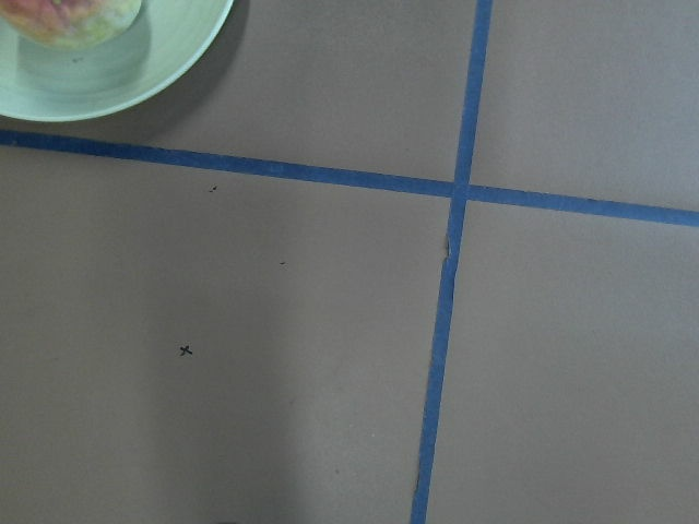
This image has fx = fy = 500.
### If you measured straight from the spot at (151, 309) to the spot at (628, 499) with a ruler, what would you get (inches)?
roughly 13.7 in

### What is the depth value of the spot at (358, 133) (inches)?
Estimated at 12.9 in.

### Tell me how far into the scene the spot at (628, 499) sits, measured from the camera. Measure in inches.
Roughly 13.6 in.

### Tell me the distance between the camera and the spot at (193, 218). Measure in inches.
Around 12.9 in.

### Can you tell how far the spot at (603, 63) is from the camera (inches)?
The spot at (603, 63) sits about 12.9 in away.

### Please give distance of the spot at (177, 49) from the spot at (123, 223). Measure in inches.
~4.5 in

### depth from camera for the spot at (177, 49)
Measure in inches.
The camera is 12.0 in from the spot at (177, 49).

